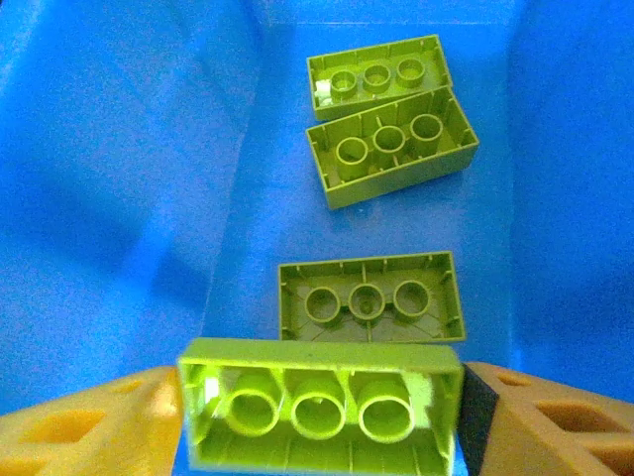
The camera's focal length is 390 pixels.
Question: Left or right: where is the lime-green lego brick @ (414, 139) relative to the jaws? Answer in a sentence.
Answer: Horizontally, the lime-green lego brick @ (414, 139) is offset from the gripper to the right.

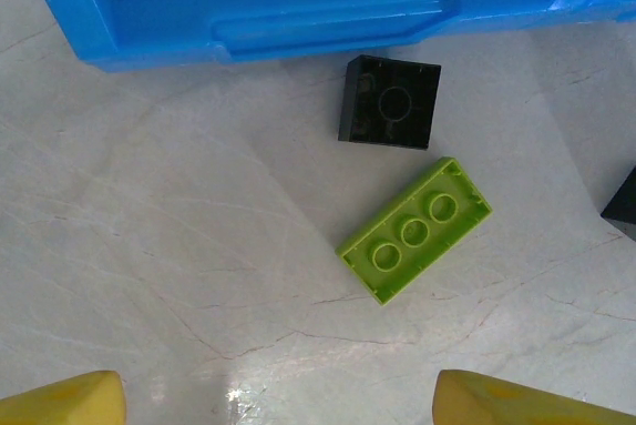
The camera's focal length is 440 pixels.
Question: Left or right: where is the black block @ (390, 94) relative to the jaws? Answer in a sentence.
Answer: Horizontally, the black block @ (390, 94) is offset from the gripper to the right.

